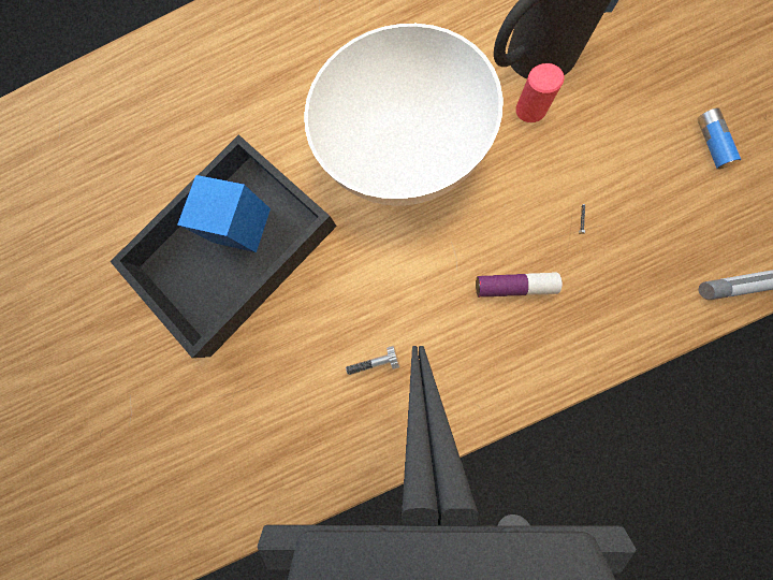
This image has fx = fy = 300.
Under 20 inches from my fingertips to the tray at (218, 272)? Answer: Yes
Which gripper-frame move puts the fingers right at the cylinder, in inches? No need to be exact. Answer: 4 inches right / 5 inches up / 7 inches forward
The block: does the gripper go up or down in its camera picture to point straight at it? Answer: Up
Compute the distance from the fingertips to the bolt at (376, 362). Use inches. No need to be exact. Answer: Around 4 inches
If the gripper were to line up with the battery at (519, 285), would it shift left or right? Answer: Right
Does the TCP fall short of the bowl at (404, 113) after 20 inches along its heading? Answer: No
